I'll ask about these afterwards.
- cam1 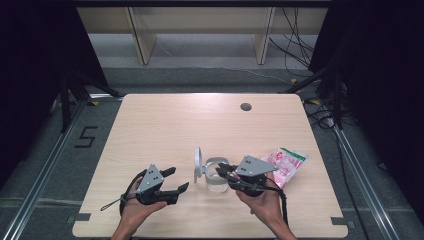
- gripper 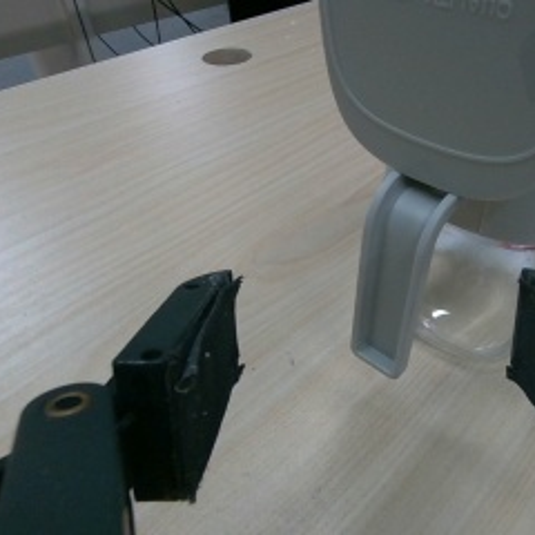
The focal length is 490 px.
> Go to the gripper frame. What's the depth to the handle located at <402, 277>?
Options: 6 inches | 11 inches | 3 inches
6 inches
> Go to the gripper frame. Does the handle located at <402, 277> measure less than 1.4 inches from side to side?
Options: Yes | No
Yes
